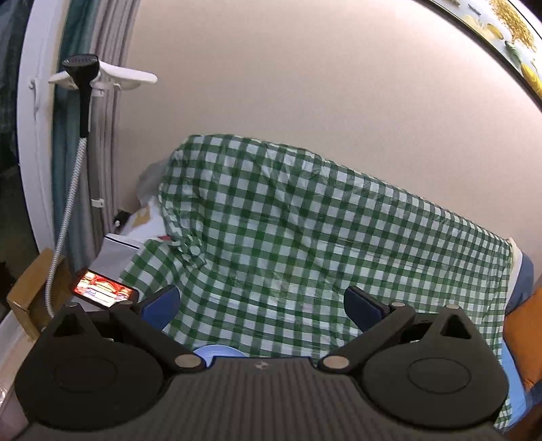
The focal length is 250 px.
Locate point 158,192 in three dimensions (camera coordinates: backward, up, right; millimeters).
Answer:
(-770, 111, -345)

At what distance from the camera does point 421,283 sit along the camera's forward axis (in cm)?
82.0

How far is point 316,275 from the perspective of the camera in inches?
32.64

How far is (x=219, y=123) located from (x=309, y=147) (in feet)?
1.079

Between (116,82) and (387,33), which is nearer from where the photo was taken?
(116,82)

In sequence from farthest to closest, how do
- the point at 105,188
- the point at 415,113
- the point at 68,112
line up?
the point at 105,188, the point at 415,113, the point at 68,112

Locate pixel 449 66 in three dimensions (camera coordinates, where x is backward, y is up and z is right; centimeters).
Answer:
(-60.8, 60.5, 70.2)

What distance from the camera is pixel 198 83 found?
777 mm

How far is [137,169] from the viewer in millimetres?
968

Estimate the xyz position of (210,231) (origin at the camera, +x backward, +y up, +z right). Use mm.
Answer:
(-788, -15, -168)

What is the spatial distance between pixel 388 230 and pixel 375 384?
84.5cm

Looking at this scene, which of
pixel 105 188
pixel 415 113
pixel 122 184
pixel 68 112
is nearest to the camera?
pixel 68 112

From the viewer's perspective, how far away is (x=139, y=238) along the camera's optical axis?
606 mm

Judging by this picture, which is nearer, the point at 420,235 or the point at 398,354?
the point at 398,354

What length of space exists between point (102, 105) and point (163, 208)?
49.2cm

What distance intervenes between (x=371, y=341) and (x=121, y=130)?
1126 mm

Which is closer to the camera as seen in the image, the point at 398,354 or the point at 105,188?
the point at 398,354

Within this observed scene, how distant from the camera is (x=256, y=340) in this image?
67.1 centimetres

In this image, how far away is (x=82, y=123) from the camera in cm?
54.7

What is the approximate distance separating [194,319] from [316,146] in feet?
2.211

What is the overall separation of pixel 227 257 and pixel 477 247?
1.038 metres

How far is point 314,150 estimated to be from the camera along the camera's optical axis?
2.718 feet

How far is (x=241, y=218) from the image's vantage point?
2.587 ft
